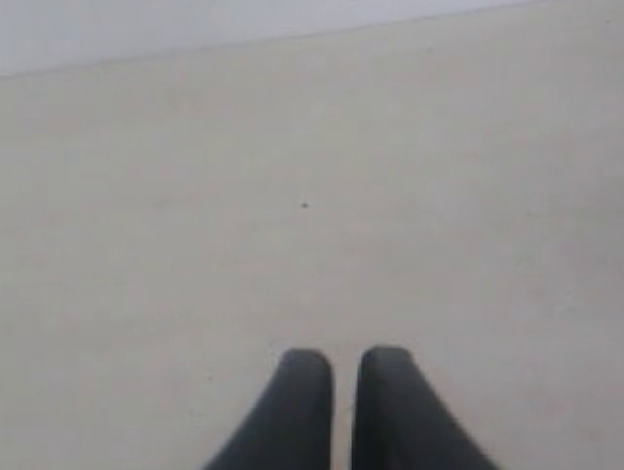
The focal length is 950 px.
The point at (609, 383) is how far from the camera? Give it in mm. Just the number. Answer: 361
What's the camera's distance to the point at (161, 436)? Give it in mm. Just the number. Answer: 373
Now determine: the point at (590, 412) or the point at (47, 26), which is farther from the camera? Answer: point at (47, 26)
